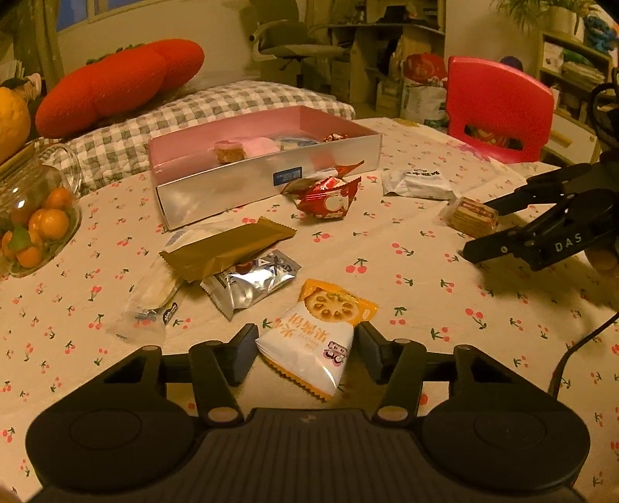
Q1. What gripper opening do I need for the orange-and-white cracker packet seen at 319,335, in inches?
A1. 1.6 inches.

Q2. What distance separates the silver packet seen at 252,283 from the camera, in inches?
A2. 7.1 inches.

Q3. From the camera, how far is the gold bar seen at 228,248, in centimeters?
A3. 19.4 centimeters.

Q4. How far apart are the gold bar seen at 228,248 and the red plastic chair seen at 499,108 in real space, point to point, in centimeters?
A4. 69.1 centimeters.

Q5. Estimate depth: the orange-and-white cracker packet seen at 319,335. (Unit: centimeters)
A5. 14.6 centimeters.

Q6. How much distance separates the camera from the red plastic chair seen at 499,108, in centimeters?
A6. 49.5 centimeters.

